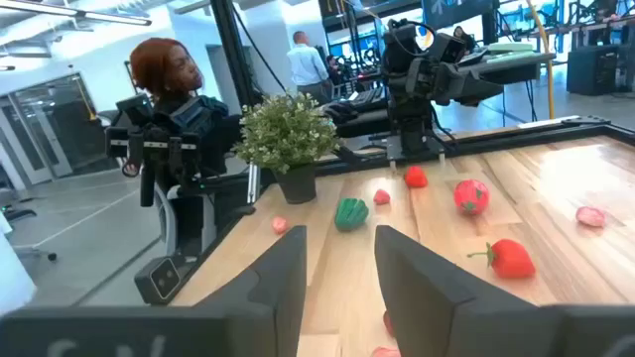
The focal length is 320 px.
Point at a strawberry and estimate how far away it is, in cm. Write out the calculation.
Location: (510, 263)
Opposite edges: (496, 272), (515, 242)
Span in pixels = sqrt((515 - 496)**2 + (272 - 242)**2) = 36 px
Real span ~ 3.9 cm
Depth = focal length * real span / span in pixels = 320 * 3.9 / 36 = 34.7 cm
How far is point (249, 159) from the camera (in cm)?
60.6
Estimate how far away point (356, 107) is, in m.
1.132
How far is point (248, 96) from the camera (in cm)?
73.9
